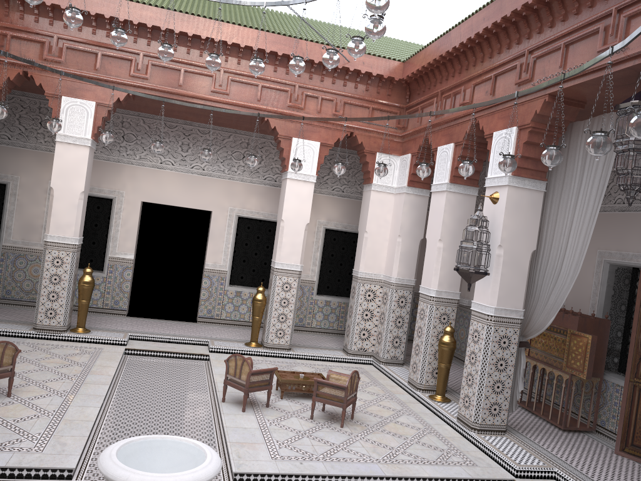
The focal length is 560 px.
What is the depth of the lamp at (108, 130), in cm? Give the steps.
Edge pixels: (113, 87), (112, 141)
Real size ≈ 33.7 cm
Size in the image = sqrt((113 - 112)^2 + (141 - 87)^2) = 54 px
Distance from the camera = focal length * real size / size in the image = 560 * 33.7 / 54 = 349.5 cm
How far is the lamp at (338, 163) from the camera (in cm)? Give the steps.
Edge pixels: (347, 117), (334, 174)
Real size ≈ 35.6 cm
Size in the image = sqrt((347 - 334)^2 + (174 - 117)^2) = 58 px
Distance from the camera = focal length * real size / size in the image = 560 * 35.6 / 58 = 343.7 cm
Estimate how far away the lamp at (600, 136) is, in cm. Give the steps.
Edge pixels: (607, 62), (607, 153)
Real size ≈ 29.7 cm
Size in the image = 153 - 62 = 91 px
Distance from the camera = focal length * real size / size in the image = 560 * 29.7 / 91 = 182.8 cm
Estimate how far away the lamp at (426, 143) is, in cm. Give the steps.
Edge pixels: (429, 114), (429, 175)
Real size ≈ 33.1 cm
Size in the image = 175 - 114 = 61 px
Distance from the camera = focal length * real size / size in the image = 560 * 33.1 / 61 = 303.9 cm
